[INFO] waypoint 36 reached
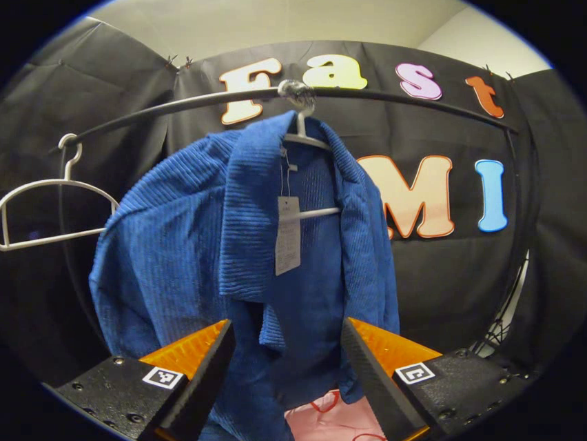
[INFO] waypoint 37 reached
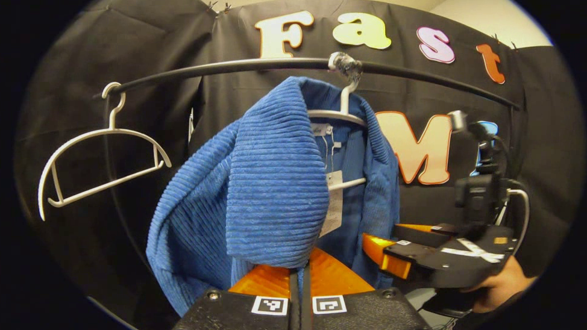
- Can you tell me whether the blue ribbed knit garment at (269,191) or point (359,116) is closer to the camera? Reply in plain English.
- The blue ribbed knit garment at (269,191).
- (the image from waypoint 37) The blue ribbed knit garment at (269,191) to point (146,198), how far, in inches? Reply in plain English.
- Looks like 27.6 inches.
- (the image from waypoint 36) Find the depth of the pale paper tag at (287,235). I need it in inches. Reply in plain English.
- 8.7 inches.
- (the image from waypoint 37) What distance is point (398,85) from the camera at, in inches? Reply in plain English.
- About 22.2 inches.
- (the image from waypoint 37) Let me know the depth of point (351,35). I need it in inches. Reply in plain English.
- It's roughly 22.2 inches from the lens.
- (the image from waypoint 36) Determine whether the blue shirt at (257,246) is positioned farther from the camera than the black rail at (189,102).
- no
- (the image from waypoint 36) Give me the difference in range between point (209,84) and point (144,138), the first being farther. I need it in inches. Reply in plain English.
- Depth difference is 3.8 inches.
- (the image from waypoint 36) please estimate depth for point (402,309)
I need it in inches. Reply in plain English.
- The camera is 24.8 inches from point (402,309).
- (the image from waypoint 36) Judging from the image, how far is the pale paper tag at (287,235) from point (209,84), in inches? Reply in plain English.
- Around 34.9 inches, point to point.
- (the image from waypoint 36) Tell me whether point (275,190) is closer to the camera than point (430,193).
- yes
